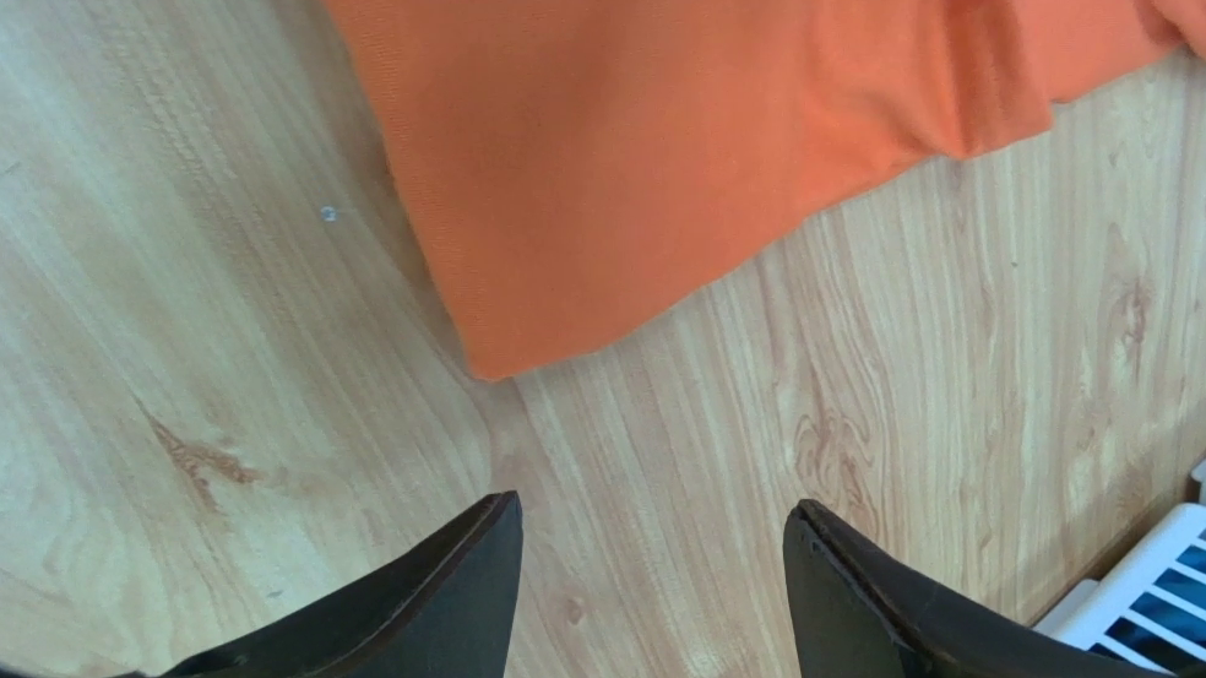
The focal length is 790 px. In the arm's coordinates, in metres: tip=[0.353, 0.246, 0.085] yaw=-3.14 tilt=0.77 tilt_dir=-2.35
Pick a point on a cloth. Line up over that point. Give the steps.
Cloth: pixel (629, 123)
Going straight down, the gripper lands at: (500, 409)
Gap right in the image ≈ 0.024 m
Gap up in the image ≈ 0.069 m
Image right, in the arm's axes = (cos(yaw), sin(yaw)) = (cos(-3.14), sin(-3.14)) = (-1.000, -0.002)
Image up, in the arm's axes = (-sin(yaw), cos(yaw)) = (0.002, -1.000)
Move = gap right × image right + gap up × image up = 0.024 × (-1.000, -0.002) + 0.069 × (0.002, -1.000) = (-0.024, -0.069) m
New position = tip + move = (0.353, 0.246) + (-0.024, -0.069) = (0.329, 0.177) m
Length of the move = √((-0.024)² + (-0.069)²) = 0.073 m
Lined up before the move (within 0.02 m)? 0.073 ≥ 0.02, so no
